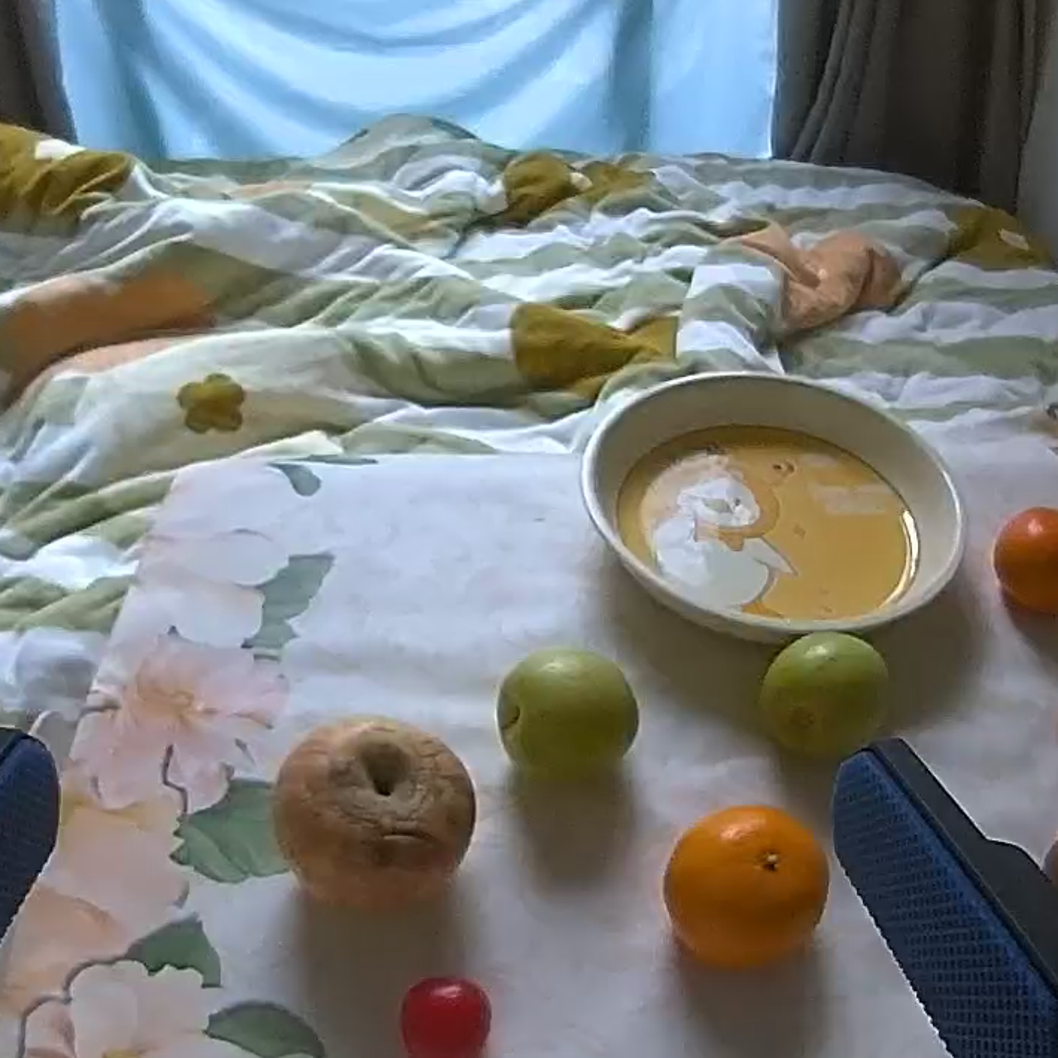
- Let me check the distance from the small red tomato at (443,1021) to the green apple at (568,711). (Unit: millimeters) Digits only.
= 123
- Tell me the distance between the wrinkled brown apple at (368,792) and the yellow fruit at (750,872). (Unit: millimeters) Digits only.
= 129
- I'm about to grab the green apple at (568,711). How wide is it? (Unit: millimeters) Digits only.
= 54
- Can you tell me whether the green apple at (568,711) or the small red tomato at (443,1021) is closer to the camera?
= small red tomato
